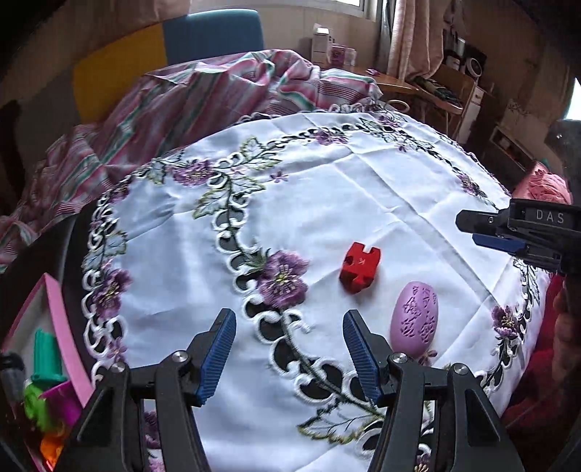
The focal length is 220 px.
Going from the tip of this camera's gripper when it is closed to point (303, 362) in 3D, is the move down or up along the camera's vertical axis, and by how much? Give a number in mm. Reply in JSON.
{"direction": "down", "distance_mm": 50}

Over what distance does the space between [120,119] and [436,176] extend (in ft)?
2.477

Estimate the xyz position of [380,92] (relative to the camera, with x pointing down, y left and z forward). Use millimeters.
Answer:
(-450, -254, 459)

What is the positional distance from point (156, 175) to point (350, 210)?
0.286 meters

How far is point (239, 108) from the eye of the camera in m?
0.394

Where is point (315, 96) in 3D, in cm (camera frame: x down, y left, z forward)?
(-35.2, -6.0, 40.7)

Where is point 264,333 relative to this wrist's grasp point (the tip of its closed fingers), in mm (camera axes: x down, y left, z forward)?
(31, 20, 44)

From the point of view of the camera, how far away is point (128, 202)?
0.260 meters

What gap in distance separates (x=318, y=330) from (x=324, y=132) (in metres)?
0.342

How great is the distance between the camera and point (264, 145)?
33.3cm

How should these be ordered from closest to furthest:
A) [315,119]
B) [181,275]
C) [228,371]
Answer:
[228,371] < [181,275] < [315,119]

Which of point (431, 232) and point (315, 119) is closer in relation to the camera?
point (431, 232)

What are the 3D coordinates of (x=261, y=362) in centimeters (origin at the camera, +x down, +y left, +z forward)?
(8.5, 2.1, 16.1)

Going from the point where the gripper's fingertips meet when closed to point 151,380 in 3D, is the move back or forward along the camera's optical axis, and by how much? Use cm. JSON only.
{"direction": "back", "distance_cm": 7.0}

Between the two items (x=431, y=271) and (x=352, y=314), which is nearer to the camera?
(x=352, y=314)

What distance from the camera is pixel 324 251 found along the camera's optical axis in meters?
0.225

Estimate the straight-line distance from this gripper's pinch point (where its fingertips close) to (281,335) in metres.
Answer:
0.055

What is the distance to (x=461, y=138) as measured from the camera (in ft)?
4.361

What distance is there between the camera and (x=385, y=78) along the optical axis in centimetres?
77.2

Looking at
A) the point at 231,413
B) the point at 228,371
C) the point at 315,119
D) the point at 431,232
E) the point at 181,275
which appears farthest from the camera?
the point at 315,119

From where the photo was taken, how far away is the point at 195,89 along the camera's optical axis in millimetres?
374

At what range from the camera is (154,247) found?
219 millimetres

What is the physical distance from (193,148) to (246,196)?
0.553 ft

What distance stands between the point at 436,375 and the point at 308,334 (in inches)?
4.78

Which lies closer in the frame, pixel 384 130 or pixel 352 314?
pixel 352 314

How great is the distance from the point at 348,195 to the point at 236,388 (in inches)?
9.74

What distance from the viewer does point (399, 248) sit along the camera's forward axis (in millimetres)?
228
